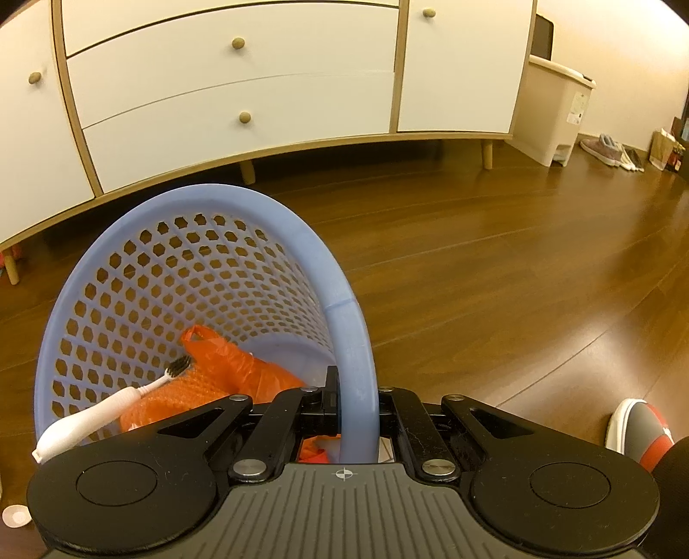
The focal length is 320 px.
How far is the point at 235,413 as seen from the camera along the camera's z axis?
0.260ft

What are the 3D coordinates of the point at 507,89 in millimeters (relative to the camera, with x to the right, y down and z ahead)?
(496, -560, 640)

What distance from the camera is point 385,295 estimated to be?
1.688 feet

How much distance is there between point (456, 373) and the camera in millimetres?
404

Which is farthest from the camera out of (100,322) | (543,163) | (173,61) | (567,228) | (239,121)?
(543,163)

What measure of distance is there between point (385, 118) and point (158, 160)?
0.504m

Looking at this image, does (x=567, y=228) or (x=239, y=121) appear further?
(x=567, y=228)

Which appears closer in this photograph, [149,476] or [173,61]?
[149,476]

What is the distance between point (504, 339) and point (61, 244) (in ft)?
3.547

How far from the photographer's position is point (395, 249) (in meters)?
0.605

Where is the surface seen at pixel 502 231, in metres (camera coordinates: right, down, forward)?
(0.414, -0.144, 0.662)

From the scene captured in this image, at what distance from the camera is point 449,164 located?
3.068 ft

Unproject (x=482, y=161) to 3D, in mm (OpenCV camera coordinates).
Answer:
(522, -441, 912)

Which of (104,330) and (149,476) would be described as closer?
(149,476)

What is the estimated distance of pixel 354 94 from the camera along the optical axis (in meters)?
0.597

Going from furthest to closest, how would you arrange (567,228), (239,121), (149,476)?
(567,228) → (239,121) → (149,476)

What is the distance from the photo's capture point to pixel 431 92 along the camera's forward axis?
0.610 metres

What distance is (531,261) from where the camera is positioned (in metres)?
0.588

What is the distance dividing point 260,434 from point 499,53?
0.928m

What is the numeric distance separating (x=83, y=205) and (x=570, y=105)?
59.54 inches

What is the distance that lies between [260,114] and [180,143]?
16.7 centimetres

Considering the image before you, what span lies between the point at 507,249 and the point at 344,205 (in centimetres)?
39.0

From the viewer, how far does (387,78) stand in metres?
0.579
